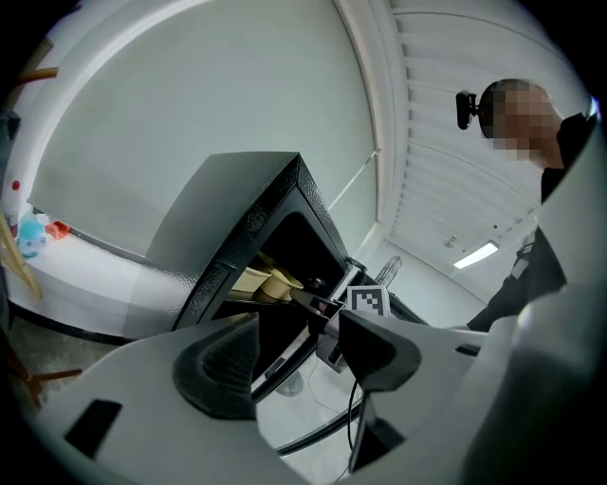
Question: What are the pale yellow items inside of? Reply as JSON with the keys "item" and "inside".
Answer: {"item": "pale yellow items", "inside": "black box-like appliance"}

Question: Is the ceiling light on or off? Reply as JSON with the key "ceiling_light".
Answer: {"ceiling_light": "on"}

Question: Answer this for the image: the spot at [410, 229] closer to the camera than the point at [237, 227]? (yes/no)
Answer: no

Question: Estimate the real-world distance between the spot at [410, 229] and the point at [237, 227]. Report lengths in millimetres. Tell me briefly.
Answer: Approximately 3683 millimetres.

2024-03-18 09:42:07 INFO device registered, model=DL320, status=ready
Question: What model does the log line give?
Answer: The log line gives the model as DL320.

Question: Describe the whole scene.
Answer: A wide-angle view from a gripper shows its dark jaws in front of a black, box-like appliance standing open on a white surface. A person in dark clothes, with a blurred face and a device worn on the head, is at the right. Behind them are a pale wall and a white ridged ceiling with a light.

